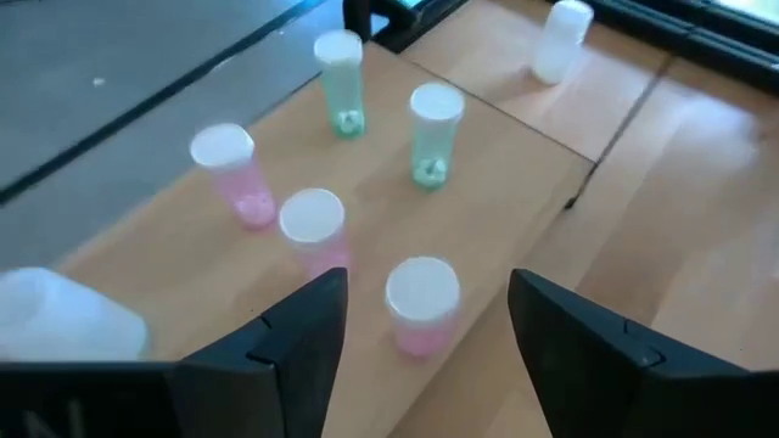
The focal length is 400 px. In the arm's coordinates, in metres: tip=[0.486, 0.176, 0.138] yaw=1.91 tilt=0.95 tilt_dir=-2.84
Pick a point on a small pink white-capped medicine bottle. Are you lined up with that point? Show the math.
Small pink white-capped medicine bottle: pixel (421, 308)
Where the gripper would land if it went straight down: (419, 329)
Gap right in the image ≈ 0.001 m
Gap up in the image ≈ 0.006 m
Image right, in the arm's axes = (cos(yaw), sin(yaw)) = (cos(1.91), sin(1.91)) = (-0.333, 0.943)
Image up, in the arm's axes = (-sin(yaw), cos(yaw)) = (-0.943, -0.333)
Move = gap right * image right + gap up * image up = 0.001 * (-0.333, 0.943) + 0.006 * (-0.943, -0.333) = (-0.006, -0.001) m
Goal = tip + move = (0.486, 0.176) + (-0.006, -0.001) = (0.480, 0.175) m
Length of the move = sqrt((-0.006)^2 + (-0.001)^2) = 0.006 m
Lined up (within 0.02 m)? 0.006 < 0.02, so yes
